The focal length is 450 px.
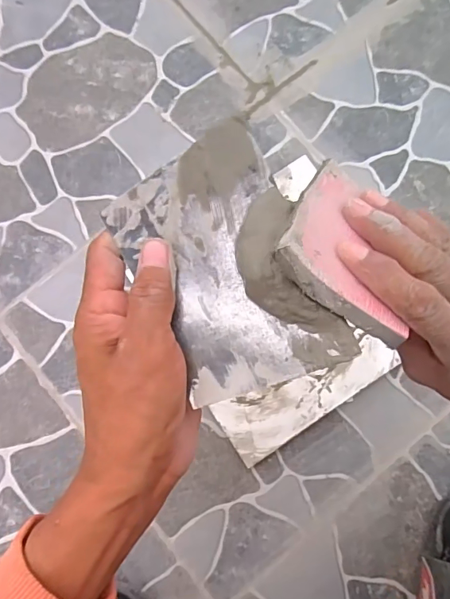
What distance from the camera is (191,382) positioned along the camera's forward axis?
0.770 ft

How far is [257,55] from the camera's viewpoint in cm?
53.5

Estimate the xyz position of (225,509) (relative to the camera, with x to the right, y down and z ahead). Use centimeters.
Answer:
(0.0, 22.4, 47.6)

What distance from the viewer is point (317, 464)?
48.0 centimetres

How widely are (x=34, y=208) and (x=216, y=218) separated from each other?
13.84 inches

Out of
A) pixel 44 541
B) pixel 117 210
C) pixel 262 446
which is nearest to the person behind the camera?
pixel 44 541

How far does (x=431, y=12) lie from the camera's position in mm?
532

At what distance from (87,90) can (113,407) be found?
45.3cm

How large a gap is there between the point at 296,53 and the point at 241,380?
1.501ft

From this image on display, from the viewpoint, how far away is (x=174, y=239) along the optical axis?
0.249 m

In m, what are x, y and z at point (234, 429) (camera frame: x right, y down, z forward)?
(0.011, 0.139, 0.479)

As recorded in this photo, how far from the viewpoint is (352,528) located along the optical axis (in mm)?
470

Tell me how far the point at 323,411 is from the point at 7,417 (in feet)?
1.134

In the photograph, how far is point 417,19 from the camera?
532mm

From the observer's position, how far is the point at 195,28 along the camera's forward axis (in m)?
0.538

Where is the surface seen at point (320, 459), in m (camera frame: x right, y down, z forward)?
(0.103, 0.172, 0.481)

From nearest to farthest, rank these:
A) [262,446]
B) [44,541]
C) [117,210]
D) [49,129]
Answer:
1. [44,541]
2. [117,210]
3. [262,446]
4. [49,129]

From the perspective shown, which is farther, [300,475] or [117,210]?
[300,475]

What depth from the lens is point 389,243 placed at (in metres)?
0.238

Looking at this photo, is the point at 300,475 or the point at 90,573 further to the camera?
the point at 300,475

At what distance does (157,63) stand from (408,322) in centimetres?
46.0

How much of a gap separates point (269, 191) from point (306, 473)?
1.134 ft

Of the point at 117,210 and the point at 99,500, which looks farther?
the point at 117,210
